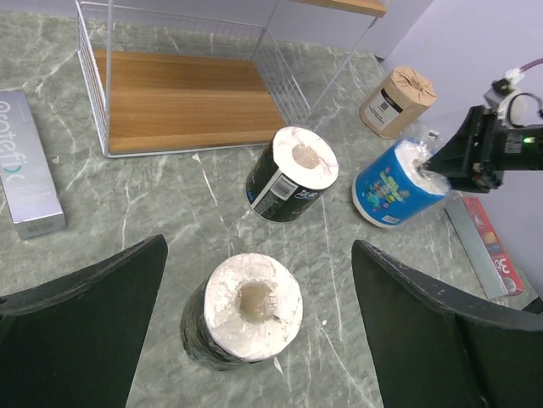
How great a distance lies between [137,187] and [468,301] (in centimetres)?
41.4

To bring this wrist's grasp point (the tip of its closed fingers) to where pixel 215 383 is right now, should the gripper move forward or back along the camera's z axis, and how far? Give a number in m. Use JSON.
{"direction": "forward", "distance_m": 0.205}

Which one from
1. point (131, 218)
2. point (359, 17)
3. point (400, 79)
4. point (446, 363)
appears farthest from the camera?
point (359, 17)

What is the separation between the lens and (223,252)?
432 mm

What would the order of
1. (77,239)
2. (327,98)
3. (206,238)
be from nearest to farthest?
(77,239)
(206,238)
(327,98)

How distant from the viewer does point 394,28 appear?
0.840 meters

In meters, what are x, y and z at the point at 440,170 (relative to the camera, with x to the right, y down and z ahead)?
(0.248, -0.052, 0.480)

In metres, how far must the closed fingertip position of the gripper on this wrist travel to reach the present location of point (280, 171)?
0.264

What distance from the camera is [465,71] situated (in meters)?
0.762

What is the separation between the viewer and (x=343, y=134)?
2.176 feet

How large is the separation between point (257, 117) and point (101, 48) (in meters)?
0.265

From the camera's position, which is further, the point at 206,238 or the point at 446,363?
the point at 206,238

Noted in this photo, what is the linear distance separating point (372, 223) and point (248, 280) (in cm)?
32.7

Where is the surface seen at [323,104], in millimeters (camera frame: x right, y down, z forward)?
(110, -209, 687)

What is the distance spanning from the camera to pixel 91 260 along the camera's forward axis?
14.29 inches

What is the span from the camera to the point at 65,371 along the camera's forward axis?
7.9 centimetres

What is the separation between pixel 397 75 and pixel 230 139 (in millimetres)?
367

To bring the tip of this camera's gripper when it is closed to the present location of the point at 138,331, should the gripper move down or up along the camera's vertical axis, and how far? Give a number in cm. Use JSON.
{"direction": "down", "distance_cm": 2.9}

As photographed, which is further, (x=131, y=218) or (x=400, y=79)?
(x=400, y=79)

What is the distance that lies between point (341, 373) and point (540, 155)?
0.369 meters

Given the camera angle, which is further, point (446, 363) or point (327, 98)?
point (327, 98)

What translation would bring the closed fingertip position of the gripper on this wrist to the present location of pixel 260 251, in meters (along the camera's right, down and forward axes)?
(-0.008, 0.044, 0.307)

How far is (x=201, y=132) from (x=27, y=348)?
46.0 cm

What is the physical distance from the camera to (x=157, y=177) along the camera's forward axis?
0.447m

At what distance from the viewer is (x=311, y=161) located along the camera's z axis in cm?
43.4

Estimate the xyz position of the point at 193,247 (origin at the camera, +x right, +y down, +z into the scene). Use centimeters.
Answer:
(-9.7, 5.2, 41.9)

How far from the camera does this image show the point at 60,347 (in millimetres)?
77
